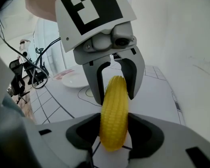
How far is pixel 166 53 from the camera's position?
22.5 centimetres

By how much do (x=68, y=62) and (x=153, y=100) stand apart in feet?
3.87

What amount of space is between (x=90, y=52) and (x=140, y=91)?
170 millimetres

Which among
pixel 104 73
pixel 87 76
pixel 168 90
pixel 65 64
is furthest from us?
pixel 65 64

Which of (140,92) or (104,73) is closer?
(140,92)

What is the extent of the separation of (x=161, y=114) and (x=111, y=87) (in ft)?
0.45

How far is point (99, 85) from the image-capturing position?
0.359 feet

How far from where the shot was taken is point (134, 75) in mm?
106

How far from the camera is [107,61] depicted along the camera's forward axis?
9.1cm

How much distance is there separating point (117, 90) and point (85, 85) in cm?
11.4

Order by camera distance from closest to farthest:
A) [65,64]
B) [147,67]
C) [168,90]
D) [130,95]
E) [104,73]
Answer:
[130,95] < [168,90] < [104,73] < [147,67] < [65,64]

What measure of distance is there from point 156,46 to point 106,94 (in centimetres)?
49.7

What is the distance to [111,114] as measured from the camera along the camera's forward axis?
0.282 ft

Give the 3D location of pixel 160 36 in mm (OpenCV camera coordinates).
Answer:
(368, -338, 243)

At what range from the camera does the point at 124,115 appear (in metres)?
0.08

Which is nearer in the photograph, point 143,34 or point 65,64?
point 143,34

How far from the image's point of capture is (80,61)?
0.291ft

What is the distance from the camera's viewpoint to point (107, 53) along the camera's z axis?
8.5cm

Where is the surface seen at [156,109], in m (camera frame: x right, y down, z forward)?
(0.125, 0.063, 0.108)

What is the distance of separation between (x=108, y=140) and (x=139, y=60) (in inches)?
5.28

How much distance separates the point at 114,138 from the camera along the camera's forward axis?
0.06 meters

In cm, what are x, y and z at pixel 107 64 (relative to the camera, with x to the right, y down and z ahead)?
(0.4, -3.3, 9.8)

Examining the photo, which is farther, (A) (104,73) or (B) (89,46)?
(A) (104,73)
